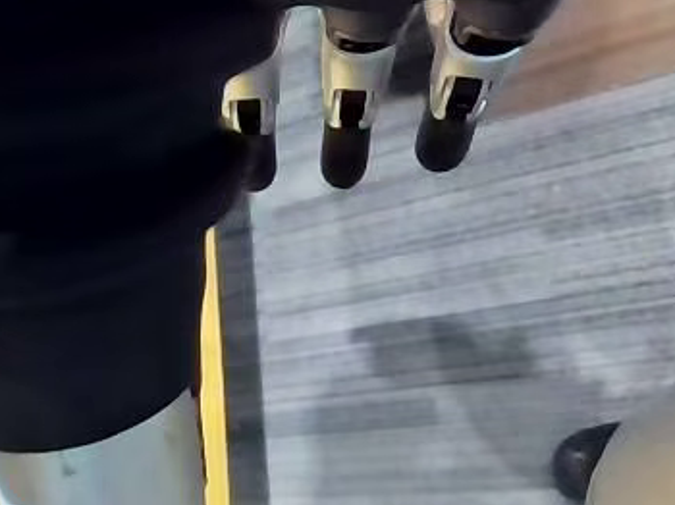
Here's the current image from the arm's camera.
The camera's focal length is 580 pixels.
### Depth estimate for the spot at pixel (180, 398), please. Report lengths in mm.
60

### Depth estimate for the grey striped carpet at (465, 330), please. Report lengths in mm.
601

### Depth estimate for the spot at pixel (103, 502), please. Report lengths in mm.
56

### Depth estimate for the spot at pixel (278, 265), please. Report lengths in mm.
675

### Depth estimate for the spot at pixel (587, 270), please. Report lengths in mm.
590

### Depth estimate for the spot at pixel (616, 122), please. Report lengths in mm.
619

